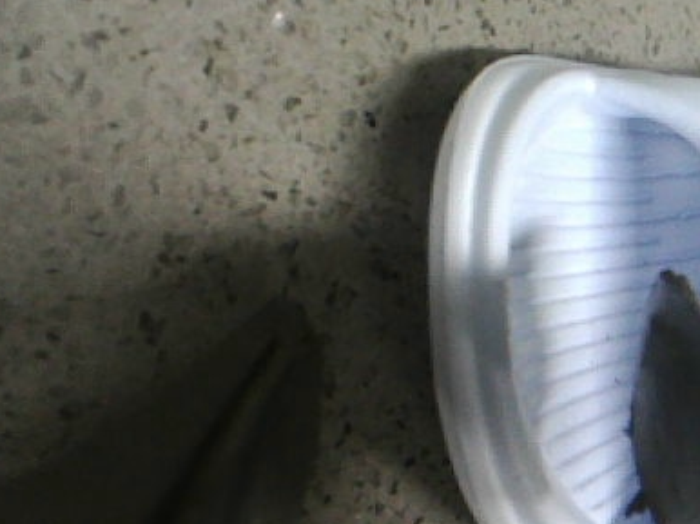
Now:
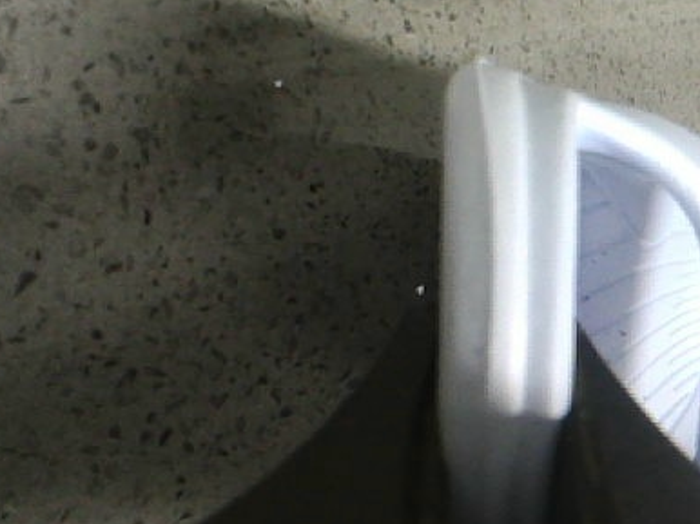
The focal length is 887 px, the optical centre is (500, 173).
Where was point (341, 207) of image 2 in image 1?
hidden
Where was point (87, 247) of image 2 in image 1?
hidden
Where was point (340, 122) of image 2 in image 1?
[665, 35]
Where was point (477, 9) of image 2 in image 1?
out of view
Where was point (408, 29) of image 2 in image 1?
out of view
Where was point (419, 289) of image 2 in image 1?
out of view
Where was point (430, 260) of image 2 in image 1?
out of view
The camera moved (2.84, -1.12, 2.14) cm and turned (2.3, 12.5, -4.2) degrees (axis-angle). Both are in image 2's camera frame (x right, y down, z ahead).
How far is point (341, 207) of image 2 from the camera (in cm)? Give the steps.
In image 1: hidden, so can't triangulate
Depth ≈ 18.4 cm
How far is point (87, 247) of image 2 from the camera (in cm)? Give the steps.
In image 1: hidden, so can't triangulate
Depth ≈ 13.9 cm
